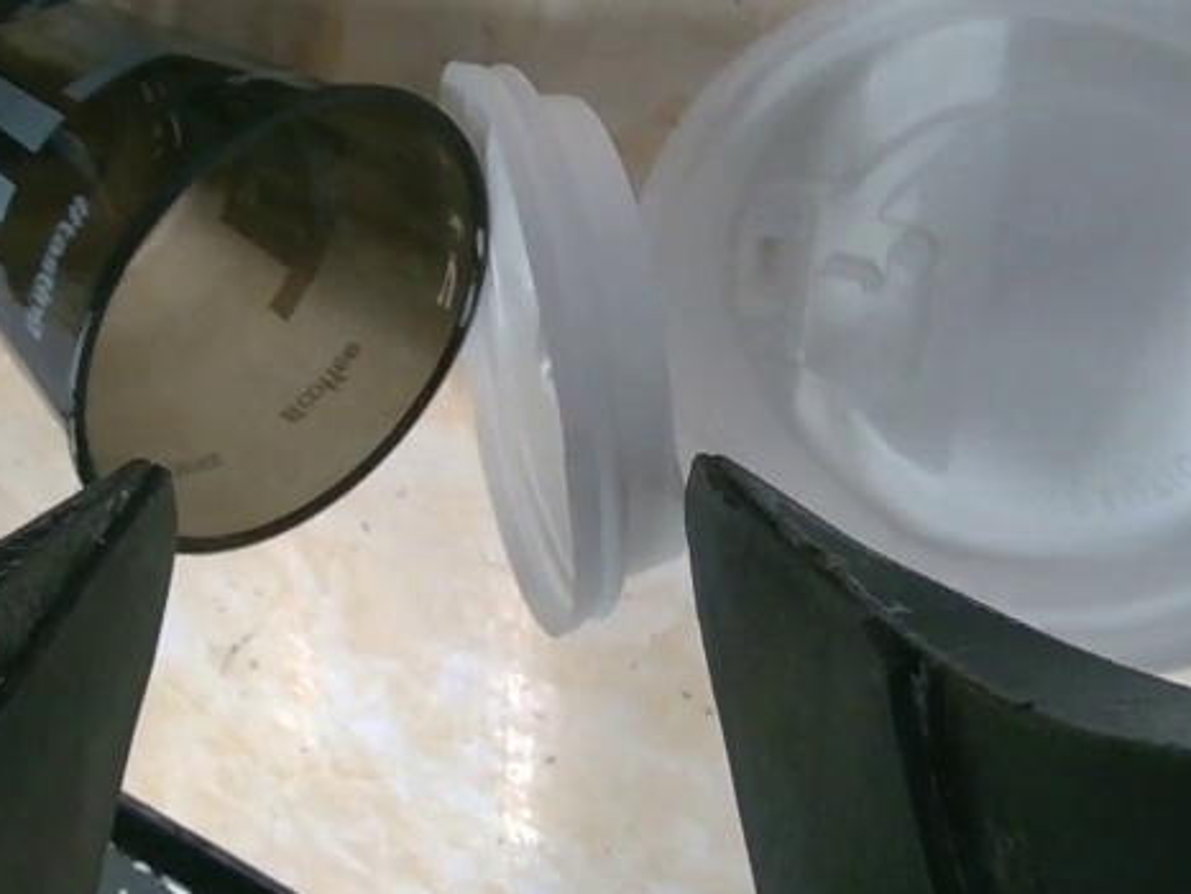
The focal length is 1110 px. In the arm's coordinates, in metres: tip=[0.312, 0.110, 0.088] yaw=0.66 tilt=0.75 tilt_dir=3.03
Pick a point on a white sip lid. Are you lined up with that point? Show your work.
White sip lid: at (1064, 295)
Going straight down, the gripper lands at: (657, 322)
Gap right in the picture ≈ 0.067 m
Gap up in the picture ≈ 0.029 m
Picture right, in the arm's axes = (cos(yaw), sin(yaw)) = (cos(0.66), sin(0.66)) = (0.790, 0.613)
Picture up, in the arm's axes = (-sin(yaw), cos(yaw)) = (-0.613, 0.790)
Move = gap right × picture right + gap up × picture up = 0.067 × (0.790, 0.613) + 0.029 × (-0.613, 0.790) = (0.035, 0.064) m
Target = tip + move = (0.312, 0.110) + (0.035, 0.064) = (0.347, 0.174) m
Distance to move = √(0.035² + 0.064²) = 0.073 m
Lined up (within 0.02 m)? 0.073 ≥ 0.02, so no
